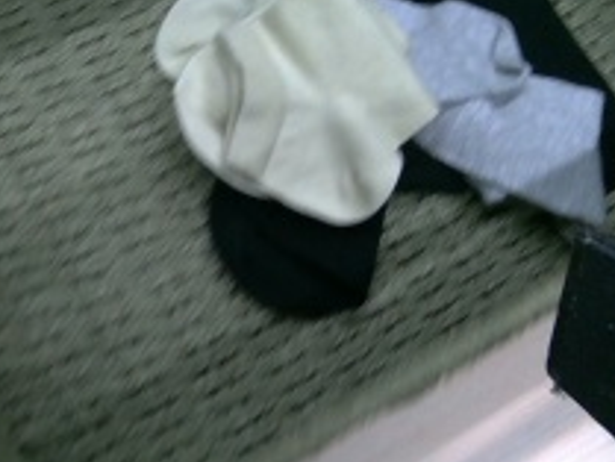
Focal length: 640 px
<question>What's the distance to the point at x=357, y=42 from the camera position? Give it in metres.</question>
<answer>0.280 m.</answer>
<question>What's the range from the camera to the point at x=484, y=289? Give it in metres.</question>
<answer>0.295 m.</answer>
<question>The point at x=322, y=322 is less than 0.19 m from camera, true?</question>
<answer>No.</answer>
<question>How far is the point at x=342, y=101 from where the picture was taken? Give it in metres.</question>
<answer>0.272 m.</answer>
